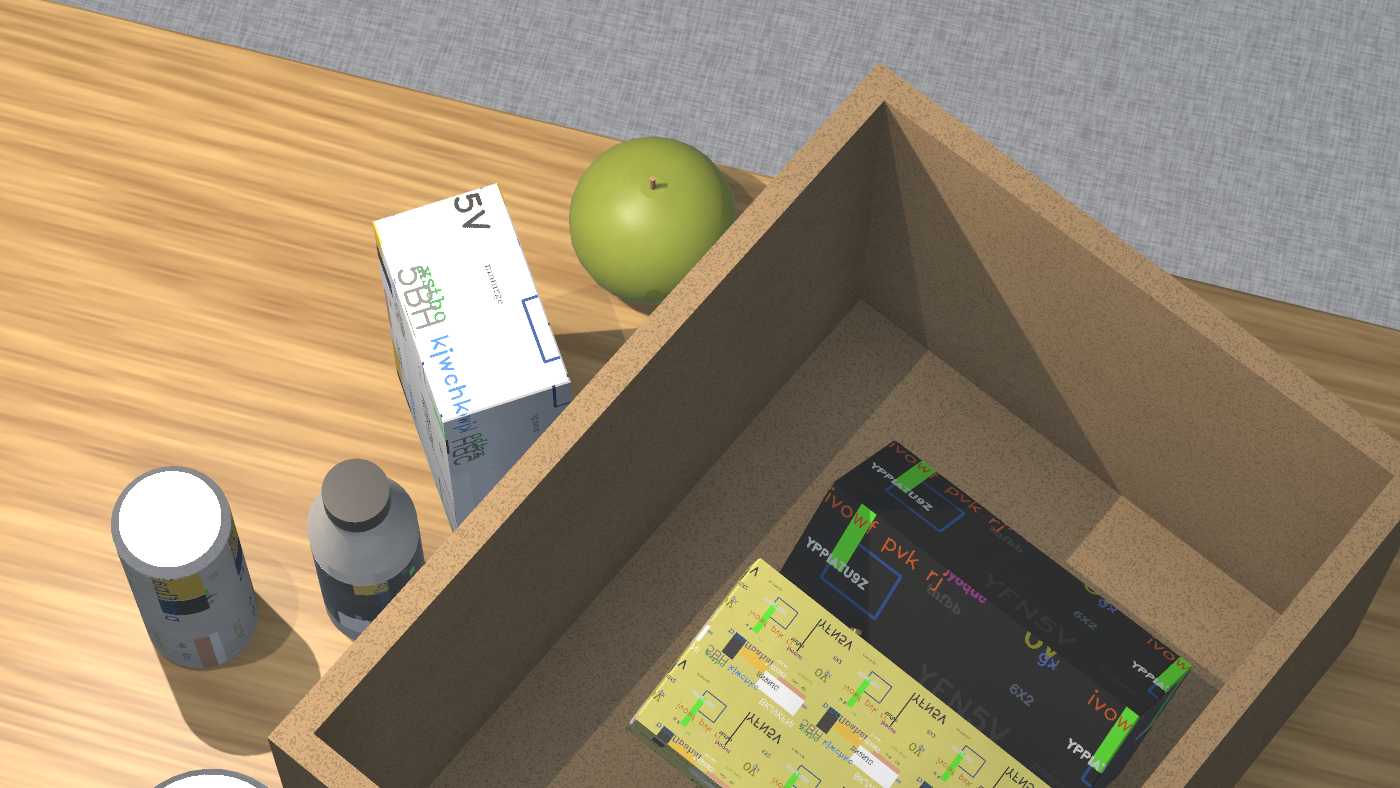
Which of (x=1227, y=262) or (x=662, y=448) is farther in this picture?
(x=1227, y=262)

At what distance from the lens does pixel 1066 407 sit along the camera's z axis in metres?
1.83

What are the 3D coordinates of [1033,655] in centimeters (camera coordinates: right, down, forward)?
(14.9, 11.7, 174.7)

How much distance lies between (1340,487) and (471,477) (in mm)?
386

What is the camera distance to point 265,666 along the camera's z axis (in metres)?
1.84

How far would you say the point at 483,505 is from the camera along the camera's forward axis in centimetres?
163.4

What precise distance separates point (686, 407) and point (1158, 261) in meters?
0.99

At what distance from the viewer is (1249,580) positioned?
184.2 centimetres

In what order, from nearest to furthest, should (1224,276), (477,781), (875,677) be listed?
(875,677) → (477,781) → (1224,276)

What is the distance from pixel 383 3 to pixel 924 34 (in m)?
0.38

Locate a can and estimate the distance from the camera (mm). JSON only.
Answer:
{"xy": [185, 566], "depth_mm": 1714}

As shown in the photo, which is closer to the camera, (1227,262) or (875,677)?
(875,677)

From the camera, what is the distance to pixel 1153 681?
175.8 centimetres

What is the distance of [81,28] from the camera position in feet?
6.44

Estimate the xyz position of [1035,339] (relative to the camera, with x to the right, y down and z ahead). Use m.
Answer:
(0.154, -0.025, 1.796)

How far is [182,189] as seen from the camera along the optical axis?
1929 mm

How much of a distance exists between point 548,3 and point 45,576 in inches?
39.50

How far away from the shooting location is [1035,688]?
68.96 inches
